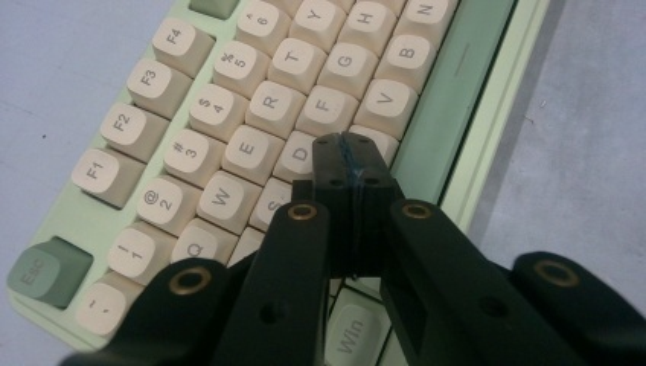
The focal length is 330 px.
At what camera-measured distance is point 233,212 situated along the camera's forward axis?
0.358 ft

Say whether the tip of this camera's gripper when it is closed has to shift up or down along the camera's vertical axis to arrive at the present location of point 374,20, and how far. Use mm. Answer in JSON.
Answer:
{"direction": "up", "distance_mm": 54}

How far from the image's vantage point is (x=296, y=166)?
0.109 m

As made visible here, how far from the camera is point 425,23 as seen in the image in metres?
0.115

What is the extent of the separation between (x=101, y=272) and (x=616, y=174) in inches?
7.31

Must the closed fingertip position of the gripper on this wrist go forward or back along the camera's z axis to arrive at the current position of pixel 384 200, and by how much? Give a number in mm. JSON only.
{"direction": "back", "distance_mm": 26}

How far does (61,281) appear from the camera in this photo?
109 mm

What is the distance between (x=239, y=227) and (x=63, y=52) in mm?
171

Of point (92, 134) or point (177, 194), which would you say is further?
point (92, 134)

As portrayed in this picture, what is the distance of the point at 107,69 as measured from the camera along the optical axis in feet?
0.587

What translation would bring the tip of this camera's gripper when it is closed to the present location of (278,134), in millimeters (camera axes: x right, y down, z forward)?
(-21, -13, 10)

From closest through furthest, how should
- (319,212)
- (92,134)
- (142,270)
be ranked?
(319,212) → (142,270) → (92,134)

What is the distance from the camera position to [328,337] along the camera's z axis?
0.095 metres

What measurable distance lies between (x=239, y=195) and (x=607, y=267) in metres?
0.126

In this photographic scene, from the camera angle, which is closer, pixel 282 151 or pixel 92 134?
pixel 282 151

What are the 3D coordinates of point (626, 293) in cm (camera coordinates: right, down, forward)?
(10.0, 3.6, 10.8)

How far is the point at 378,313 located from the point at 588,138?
0.103m

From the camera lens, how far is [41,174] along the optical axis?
0.550 ft

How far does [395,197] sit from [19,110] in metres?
0.217

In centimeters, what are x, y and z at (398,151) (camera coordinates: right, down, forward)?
(2.5, -1.1, 11.1)

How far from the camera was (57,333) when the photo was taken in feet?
0.370

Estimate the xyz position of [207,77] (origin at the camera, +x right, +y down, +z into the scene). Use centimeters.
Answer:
(-4.4, -4.1, 12.7)

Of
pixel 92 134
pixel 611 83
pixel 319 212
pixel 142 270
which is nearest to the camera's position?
pixel 319 212

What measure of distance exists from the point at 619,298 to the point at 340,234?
0.179 feet

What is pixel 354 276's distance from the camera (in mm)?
90

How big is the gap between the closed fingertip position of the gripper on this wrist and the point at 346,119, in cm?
1.8

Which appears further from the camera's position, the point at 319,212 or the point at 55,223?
the point at 55,223
